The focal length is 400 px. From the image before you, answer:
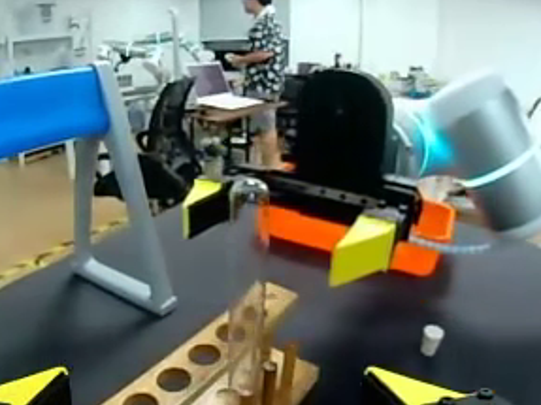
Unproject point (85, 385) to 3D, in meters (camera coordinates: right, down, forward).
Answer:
(-0.164, 0.167, 0.308)

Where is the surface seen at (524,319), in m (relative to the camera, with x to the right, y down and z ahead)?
(0.343, 0.144, 0.437)

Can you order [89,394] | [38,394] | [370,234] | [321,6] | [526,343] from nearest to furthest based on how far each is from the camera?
[38,394], [370,234], [89,394], [526,343], [321,6]

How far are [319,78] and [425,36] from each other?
500.0cm

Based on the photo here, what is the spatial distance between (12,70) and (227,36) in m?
3.48

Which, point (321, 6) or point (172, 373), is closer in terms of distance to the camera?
point (172, 373)

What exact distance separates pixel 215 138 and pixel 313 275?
3024mm

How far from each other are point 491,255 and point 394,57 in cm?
470.8

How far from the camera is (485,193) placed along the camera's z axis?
355 mm

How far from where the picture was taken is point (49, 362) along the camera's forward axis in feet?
1.07

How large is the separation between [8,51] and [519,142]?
4.73 m

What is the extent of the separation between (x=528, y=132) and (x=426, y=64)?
484.2 cm

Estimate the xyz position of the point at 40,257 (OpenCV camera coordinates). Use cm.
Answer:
(-131.4, 30.5, 201.6)

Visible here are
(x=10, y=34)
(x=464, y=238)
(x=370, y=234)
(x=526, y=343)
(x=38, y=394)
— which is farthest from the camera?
(x=10, y=34)

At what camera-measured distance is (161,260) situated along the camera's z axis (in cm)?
41.9

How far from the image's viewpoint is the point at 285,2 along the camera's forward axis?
5418 millimetres

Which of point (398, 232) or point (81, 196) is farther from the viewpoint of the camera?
point (81, 196)

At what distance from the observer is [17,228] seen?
92.07 inches

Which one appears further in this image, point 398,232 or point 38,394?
point 398,232

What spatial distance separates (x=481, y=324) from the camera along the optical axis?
428 mm

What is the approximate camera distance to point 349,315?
0.44 metres

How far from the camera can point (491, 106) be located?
12.95 inches

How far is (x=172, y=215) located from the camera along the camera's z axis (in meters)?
0.68
